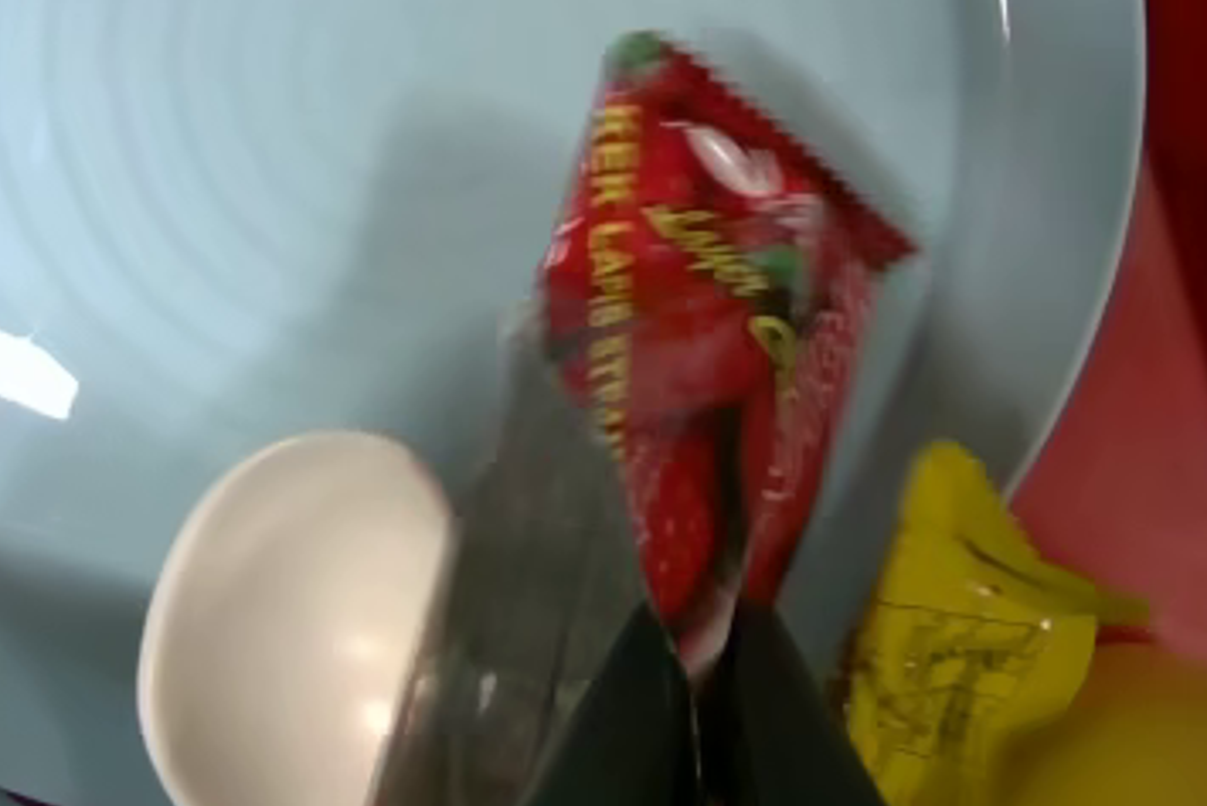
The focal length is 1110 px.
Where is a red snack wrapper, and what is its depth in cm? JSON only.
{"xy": [725, 253], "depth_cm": 12.0}
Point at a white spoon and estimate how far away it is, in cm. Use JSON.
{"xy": [311, 559], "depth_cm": 11.8}
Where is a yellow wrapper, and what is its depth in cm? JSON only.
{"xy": [980, 620], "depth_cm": 12.0}
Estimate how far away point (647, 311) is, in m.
0.116
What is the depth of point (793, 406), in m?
0.119
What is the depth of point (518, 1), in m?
0.145
